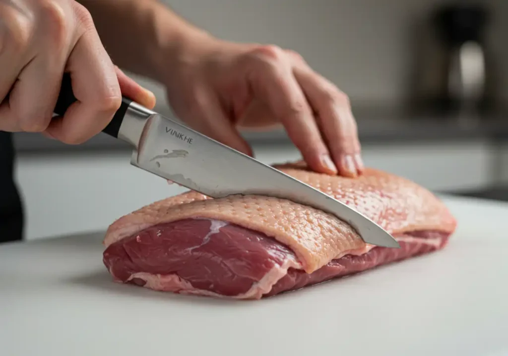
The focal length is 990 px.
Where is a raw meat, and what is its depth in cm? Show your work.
Position in the image: (271, 236)
Opposite edges: (103, 256), (451, 216)
Apparent size = √((451 − 103)² + (256 − 216)²) = 350 px
Real size ≈ 19.0 cm
Distance = focal length × real size / apparent size = 990 × 19.0 / 350 = 53.7 cm
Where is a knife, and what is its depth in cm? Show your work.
Position in the image: (214, 165)
Opposite edges: (59, 99), (399, 246)
Apparent size = √((399 − 59)² + (246 − 99)²) = 370 px
Real size ≈ 20.5 cm
Distance = focal length × real size / apparent size = 990 × 20.5 / 370 = 54.9 cm
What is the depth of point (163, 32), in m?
0.732
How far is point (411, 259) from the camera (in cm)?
59.0
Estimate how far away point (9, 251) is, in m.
0.603
